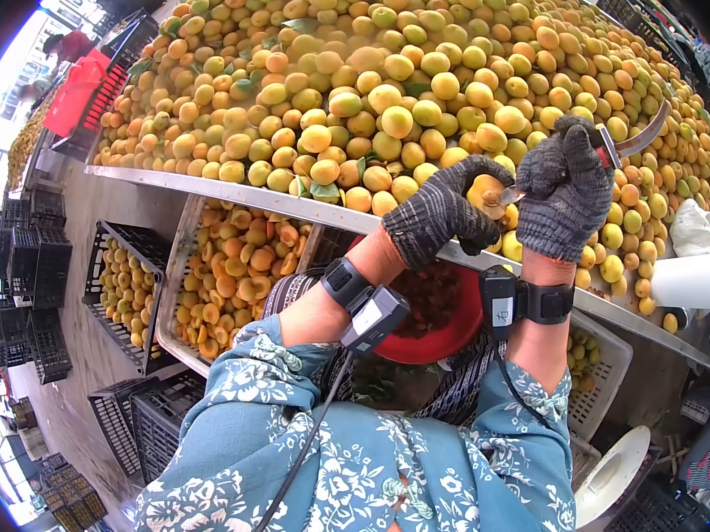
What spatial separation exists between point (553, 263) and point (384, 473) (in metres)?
0.222

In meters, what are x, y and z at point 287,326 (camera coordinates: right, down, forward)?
(-0.069, 0.062, 0.275)

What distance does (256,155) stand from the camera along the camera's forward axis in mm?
384

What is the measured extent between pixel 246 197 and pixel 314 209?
104 millimetres

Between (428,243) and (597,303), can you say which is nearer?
(428,243)

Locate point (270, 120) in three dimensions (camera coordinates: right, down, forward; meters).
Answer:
(-0.136, -0.234, 0.384)

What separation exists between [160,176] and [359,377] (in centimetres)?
71.5

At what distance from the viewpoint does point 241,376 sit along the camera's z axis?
0.737 ft

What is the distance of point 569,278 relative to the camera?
0.620 feet

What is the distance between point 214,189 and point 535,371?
47.3cm

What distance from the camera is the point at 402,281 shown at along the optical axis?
0.683 m

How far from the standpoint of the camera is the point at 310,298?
27.9cm

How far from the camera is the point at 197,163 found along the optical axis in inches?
15.56

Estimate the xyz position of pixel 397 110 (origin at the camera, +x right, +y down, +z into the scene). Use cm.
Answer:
(5.4, -20.6, 32.0)

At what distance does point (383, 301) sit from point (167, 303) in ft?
2.035

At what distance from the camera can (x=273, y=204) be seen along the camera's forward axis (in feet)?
1.150

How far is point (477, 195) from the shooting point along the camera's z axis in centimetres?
24.2

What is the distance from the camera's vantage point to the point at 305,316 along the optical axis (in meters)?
0.273

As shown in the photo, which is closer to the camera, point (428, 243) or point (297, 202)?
point (428, 243)

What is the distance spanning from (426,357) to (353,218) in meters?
0.339
